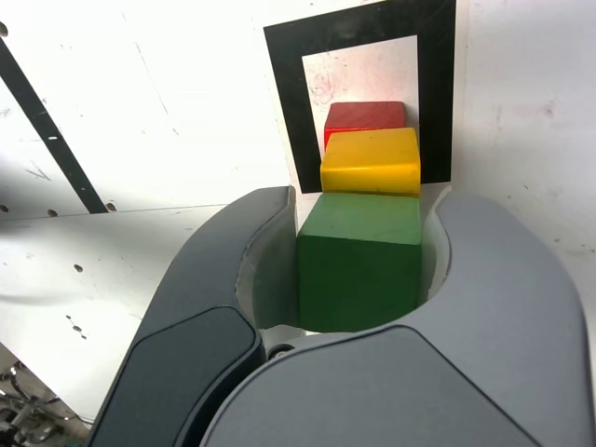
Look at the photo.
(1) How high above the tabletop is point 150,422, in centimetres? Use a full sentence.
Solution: Relative to the tabletop, the height of point 150,422 is 19.2 cm.
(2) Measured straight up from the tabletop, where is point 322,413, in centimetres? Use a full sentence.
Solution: Point 322,413 is 18.8 cm above the tabletop.
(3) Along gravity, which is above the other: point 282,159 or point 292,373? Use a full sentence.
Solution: The one that's higher is point 292,373.
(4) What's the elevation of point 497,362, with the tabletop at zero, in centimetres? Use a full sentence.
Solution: Point 497,362 is 17.6 cm above the tabletop.
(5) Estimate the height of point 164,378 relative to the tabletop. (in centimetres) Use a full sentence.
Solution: Point 164,378 is 18.4 cm above the tabletop.
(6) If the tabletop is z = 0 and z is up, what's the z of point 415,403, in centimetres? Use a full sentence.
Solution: Relative to the tabletop, the height of point 415,403 is 18.5 cm.
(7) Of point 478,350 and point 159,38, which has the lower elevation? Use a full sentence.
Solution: Of point 478,350 and point 159,38, point 159,38 is lower.
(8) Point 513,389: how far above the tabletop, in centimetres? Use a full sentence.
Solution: Measured up from the tabletop, point 513,389 is at 18.1 cm.
